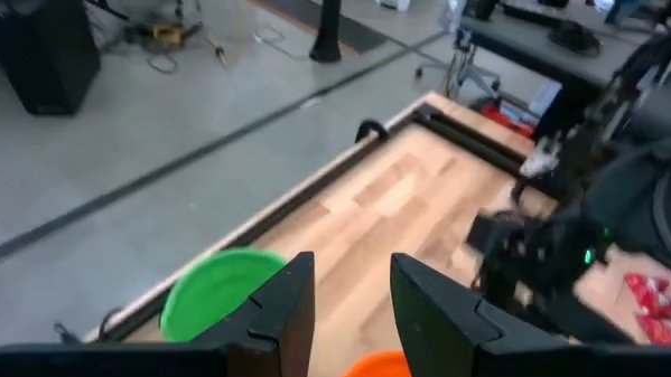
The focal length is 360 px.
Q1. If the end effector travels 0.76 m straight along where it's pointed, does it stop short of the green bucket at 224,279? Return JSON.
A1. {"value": false}

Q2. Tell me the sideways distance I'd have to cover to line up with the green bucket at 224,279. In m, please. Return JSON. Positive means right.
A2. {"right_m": -0.137}

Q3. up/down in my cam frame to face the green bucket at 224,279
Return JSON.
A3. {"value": "down"}

